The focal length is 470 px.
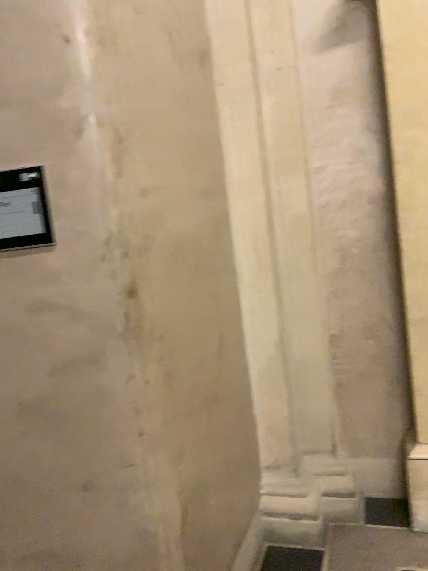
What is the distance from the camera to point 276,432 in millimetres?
2283

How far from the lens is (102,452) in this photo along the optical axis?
1.31 meters

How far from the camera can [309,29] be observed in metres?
2.35

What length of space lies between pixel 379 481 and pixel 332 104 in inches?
77.1

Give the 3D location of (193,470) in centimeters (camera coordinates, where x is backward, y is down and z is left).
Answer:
(-163, 66, 7)

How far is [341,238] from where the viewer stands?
2426 mm

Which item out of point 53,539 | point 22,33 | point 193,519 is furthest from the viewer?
point 193,519

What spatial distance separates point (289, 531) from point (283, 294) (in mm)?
1102

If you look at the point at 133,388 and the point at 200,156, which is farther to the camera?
the point at 200,156

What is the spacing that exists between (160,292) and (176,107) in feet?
2.46

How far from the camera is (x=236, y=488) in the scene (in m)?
2.07

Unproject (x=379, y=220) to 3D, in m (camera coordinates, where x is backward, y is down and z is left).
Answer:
(-2.35, -0.29, -0.82)

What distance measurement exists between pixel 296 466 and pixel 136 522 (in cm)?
127

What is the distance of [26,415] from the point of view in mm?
1331

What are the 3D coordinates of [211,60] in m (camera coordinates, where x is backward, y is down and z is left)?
(-2.13, -0.98, 0.01)

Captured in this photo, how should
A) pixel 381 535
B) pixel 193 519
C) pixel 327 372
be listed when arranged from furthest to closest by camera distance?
1. pixel 327 372
2. pixel 381 535
3. pixel 193 519

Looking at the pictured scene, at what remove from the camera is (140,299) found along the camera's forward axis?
54.8 inches

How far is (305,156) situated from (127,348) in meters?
1.54

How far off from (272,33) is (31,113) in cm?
146

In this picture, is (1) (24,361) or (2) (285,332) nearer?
(1) (24,361)

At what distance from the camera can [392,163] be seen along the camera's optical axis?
2057 millimetres

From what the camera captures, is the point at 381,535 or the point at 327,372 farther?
the point at 327,372

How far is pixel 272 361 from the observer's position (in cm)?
226
